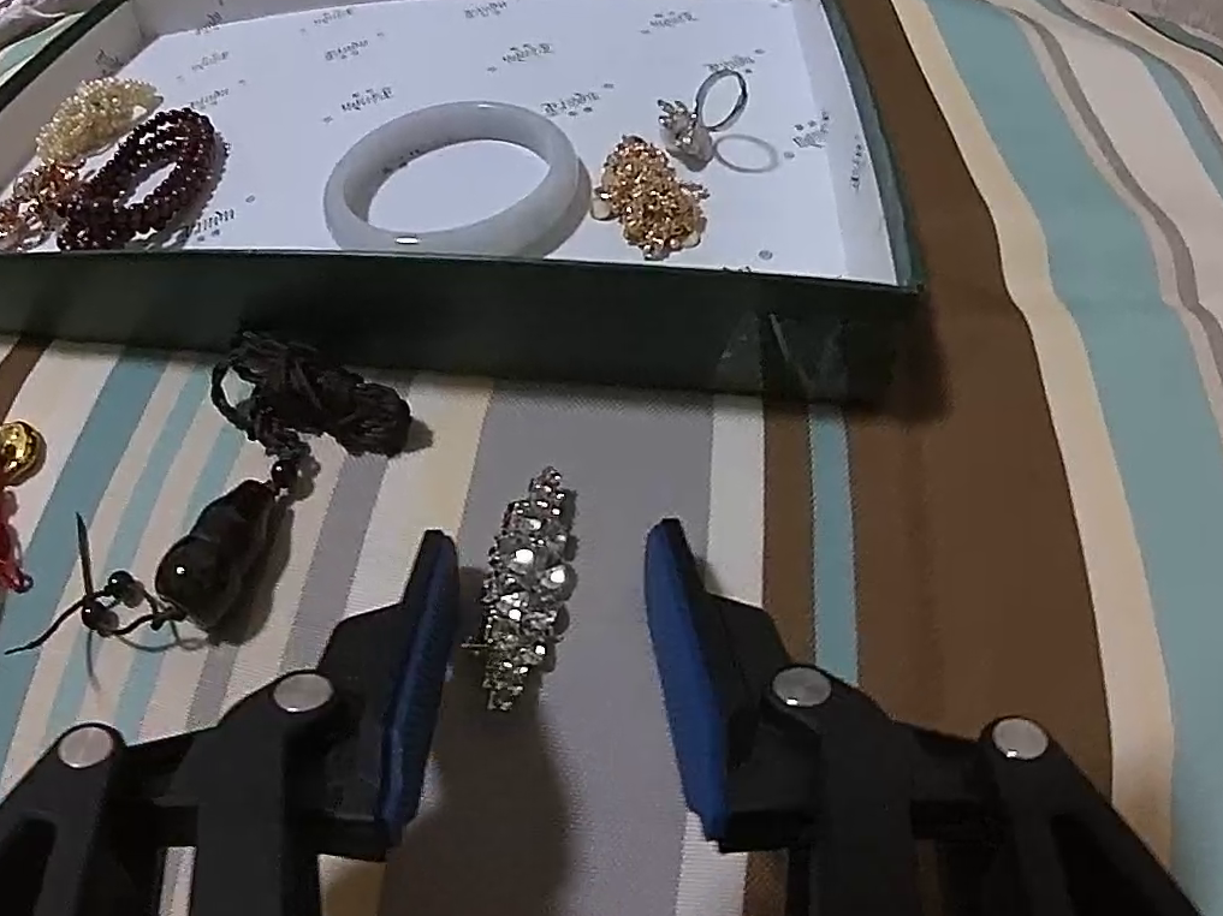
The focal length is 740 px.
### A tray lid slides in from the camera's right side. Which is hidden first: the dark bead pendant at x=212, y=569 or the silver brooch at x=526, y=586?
the silver brooch

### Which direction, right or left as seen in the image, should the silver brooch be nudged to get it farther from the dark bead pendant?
right

